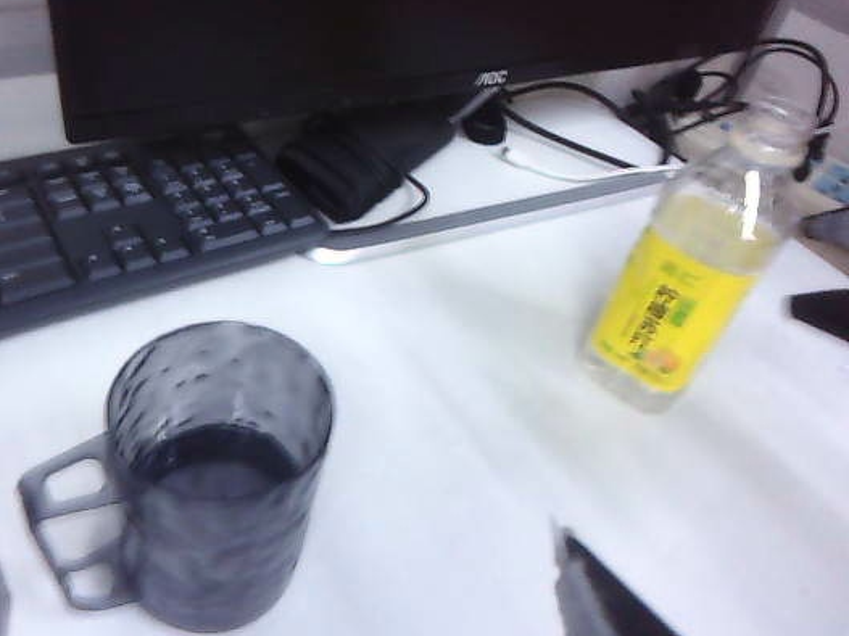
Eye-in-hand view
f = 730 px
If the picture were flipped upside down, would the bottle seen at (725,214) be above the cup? no
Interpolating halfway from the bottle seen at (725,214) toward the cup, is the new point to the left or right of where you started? left
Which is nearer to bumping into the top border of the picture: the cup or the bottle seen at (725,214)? the bottle
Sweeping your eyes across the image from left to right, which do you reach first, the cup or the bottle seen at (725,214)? the cup
